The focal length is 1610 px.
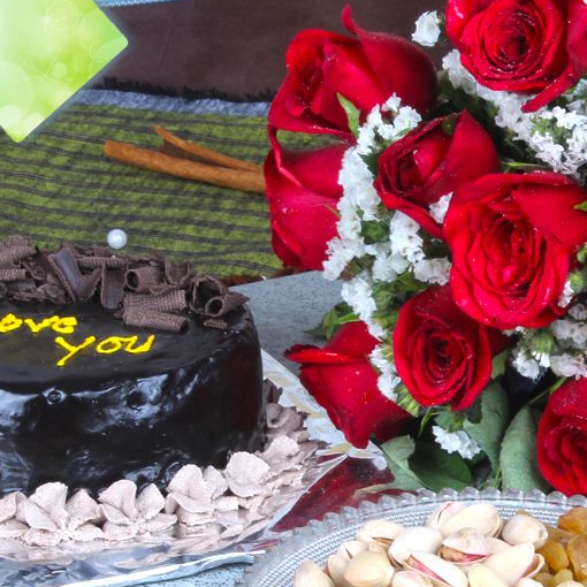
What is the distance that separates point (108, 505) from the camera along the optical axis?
87 centimetres

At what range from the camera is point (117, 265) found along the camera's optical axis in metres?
1.00

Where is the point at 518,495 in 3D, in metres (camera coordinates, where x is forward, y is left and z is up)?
(0.80, -0.11, -0.10)

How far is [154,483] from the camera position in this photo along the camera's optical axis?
891 millimetres

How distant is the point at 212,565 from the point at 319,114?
0.26 metres

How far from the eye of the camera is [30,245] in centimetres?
102

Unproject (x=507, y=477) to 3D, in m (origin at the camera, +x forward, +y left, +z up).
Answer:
(0.88, -0.12, -0.10)

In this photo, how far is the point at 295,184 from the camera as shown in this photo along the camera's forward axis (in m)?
0.97

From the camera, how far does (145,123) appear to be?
1.62m

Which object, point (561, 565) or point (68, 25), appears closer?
point (561, 565)

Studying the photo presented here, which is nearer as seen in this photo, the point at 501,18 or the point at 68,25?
the point at 501,18

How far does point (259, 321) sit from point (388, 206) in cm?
32

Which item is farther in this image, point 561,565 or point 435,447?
point 435,447

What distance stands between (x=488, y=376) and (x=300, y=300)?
36cm

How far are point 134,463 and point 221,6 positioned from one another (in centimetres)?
99

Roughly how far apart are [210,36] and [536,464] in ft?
3.15

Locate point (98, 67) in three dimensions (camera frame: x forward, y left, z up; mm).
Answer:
(974, 115, 134)

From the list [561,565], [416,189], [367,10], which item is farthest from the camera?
[367,10]

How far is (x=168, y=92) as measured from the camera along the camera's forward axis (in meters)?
1.69

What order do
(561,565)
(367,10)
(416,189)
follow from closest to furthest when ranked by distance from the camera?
(561,565), (416,189), (367,10)

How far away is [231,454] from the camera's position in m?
0.93

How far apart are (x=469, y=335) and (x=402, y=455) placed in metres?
0.11

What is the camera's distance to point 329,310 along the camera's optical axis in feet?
3.51
